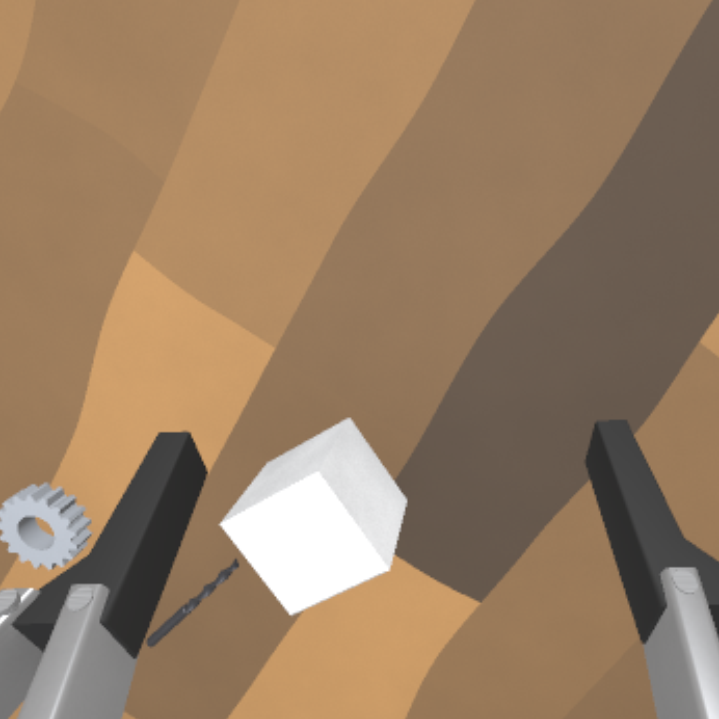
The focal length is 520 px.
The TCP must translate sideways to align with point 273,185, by 35 mm to the left.
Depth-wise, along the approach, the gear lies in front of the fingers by 13 mm.
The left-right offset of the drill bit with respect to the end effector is 79 mm to the left.
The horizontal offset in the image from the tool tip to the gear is 136 mm to the left.
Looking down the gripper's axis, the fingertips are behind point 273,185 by 52 mm.
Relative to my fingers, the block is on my left.
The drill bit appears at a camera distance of 193 mm.
